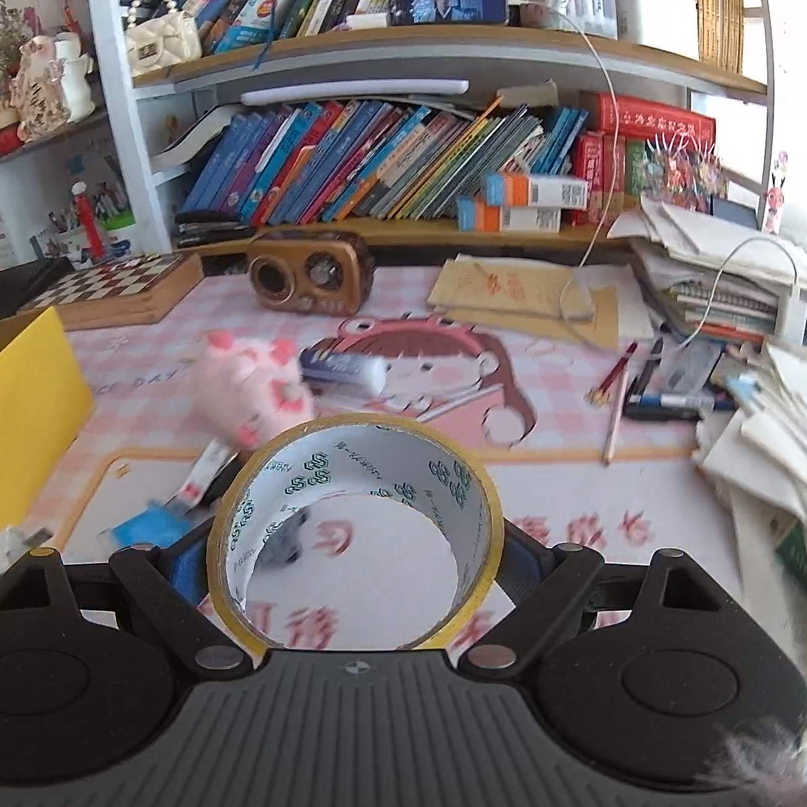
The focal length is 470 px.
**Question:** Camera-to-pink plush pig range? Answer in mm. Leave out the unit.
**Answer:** 312

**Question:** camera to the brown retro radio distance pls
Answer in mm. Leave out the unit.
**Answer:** 469

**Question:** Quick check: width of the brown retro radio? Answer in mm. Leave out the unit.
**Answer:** 86

